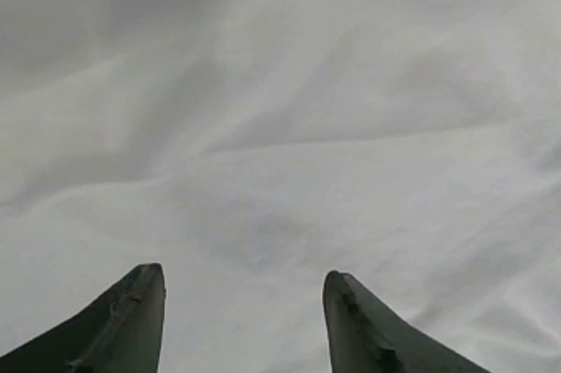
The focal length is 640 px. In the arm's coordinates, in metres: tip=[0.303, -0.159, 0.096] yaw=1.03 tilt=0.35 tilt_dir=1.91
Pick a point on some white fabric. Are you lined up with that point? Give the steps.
White fabric: pixel (259, 46)
Going straight down, the gripper lands at: (192, 128)
Error right in the picture ≈ 0.021 m
Error up in the picture ≈ 0.027 m
Picture right, in the arm's axes = (cos(yaw), sin(yaw)) = (cos(1.03), sin(1.03)) = (0.515, 0.857)
Picture up, in the arm's axes = (-sin(yaw), cos(yaw)) = (-0.857, 0.515)
Move = error right × picture right + error up × picture up = 0.021 × (0.515, 0.857) + 0.027 × (-0.857, 0.515) = (-0.012, 0.032) m
Target = tip + move = (0.303, -0.159) + (-0.012, 0.032) = (0.291, -0.127) m
Length of the move = √((-0.012)² + 0.032²) = 0.034 m
Lined up (within 0.02 m)? 0.034 ≥ 0.02, so no
